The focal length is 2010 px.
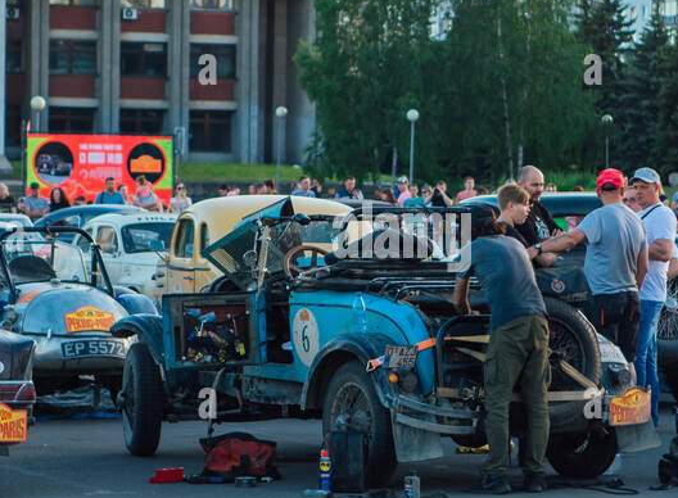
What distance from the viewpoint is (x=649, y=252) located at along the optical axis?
16635 mm

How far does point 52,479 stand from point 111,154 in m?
39.0

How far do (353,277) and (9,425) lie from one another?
2.69 meters

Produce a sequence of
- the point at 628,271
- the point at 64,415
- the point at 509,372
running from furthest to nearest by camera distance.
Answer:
the point at 64,415, the point at 628,271, the point at 509,372

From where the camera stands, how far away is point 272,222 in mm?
15564

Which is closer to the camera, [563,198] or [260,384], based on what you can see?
[260,384]

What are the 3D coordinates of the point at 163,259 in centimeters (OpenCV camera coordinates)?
(-214, 13, 2463)

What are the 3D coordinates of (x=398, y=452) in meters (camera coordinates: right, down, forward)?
(0.39, 1.33, 13.13)

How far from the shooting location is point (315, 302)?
565 inches

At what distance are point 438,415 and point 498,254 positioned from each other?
112 centimetres

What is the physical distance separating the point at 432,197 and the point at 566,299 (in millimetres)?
24708

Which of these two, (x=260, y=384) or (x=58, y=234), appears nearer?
(x=260, y=384)

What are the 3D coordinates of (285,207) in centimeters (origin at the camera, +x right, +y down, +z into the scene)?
(-41, -32, 1561)

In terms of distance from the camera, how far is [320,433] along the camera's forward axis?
18151 mm

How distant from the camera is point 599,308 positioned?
15.5 meters

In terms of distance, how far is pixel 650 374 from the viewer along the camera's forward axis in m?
16.7

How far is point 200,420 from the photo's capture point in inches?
644

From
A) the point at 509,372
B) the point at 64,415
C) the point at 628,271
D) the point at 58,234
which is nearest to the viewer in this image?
the point at 509,372

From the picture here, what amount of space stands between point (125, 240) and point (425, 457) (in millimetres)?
14364

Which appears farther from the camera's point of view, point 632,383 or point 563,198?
point 563,198

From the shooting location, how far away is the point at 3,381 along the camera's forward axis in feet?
43.5

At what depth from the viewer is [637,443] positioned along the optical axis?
45.7 ft

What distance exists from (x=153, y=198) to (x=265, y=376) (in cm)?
2139
